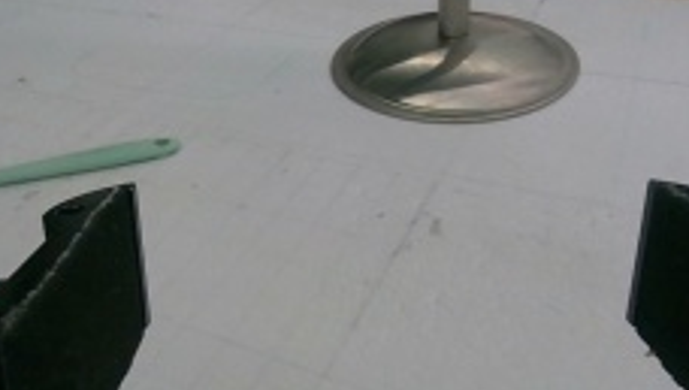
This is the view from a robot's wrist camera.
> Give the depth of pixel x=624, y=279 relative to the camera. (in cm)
25.2
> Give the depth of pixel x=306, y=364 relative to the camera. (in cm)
22.8
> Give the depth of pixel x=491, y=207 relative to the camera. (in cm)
29.1
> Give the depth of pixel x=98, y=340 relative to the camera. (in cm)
8.5
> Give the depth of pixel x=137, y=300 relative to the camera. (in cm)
10.0
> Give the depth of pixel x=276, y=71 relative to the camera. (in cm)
41.3
